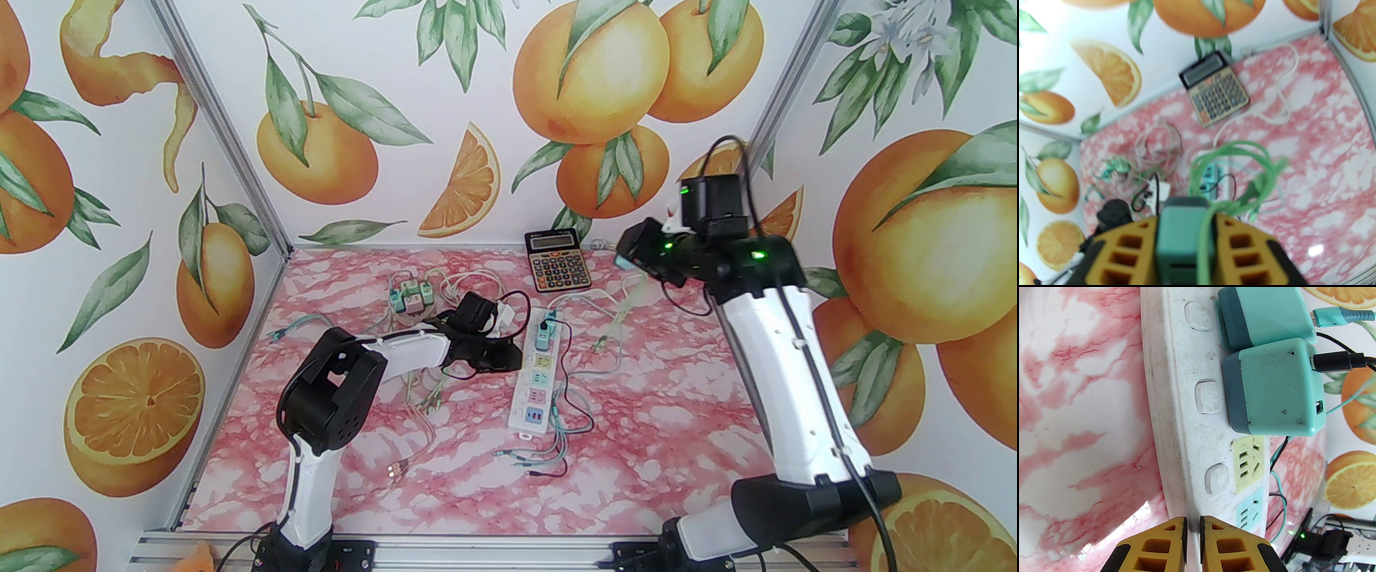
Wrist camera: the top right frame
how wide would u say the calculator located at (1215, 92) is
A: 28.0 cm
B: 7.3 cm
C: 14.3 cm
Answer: C: 14.3 cm
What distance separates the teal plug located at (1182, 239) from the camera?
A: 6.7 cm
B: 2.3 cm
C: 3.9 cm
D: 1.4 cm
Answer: A: 6.7 cm
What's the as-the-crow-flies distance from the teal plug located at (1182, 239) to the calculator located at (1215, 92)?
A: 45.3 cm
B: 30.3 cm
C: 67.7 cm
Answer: A: 45.3 cm
